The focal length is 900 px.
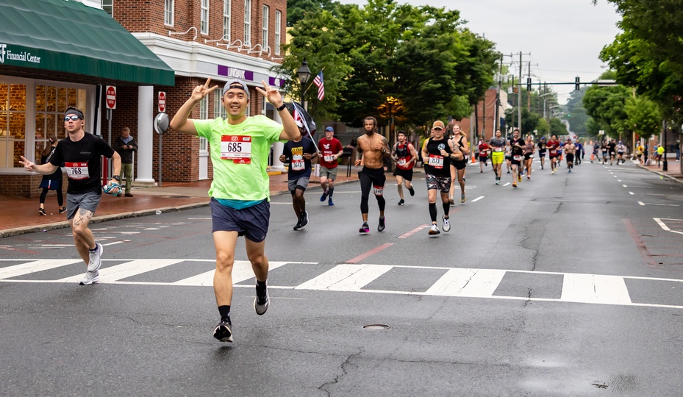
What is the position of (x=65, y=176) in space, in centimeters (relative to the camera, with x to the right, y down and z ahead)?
(-760, -60, 2470)

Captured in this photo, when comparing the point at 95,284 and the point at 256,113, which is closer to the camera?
the point at 95,284

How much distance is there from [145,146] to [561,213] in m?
14.7

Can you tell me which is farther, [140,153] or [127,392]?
[140,153]

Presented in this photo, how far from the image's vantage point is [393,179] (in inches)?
1487

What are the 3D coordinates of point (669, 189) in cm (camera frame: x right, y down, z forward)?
(1183, -33, 3241)

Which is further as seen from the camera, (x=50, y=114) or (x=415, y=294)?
(x=50, y=114)

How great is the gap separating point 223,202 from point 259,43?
30.4m

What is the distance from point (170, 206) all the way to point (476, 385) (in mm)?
16508

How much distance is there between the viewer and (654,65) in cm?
2935

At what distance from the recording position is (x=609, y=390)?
5.72 m

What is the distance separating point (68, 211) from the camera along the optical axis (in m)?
10.1

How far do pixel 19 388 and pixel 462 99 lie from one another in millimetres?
56981

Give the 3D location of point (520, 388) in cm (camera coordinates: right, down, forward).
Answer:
(115, 121, 574)

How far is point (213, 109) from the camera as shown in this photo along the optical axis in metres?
33.1

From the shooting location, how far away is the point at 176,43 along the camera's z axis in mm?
29871

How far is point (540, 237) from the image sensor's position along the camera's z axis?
49.7 ft

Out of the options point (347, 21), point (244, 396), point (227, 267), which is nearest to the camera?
point (244, 396)

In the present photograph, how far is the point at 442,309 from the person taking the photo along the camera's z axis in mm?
8454

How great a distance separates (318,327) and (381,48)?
1476 inches

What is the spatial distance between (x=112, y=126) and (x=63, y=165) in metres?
21.3

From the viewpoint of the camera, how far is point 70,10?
23.5 meters

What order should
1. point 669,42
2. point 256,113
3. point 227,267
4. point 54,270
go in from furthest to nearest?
point 256,113 → point 669,42 → point 54,270 → point 227,267
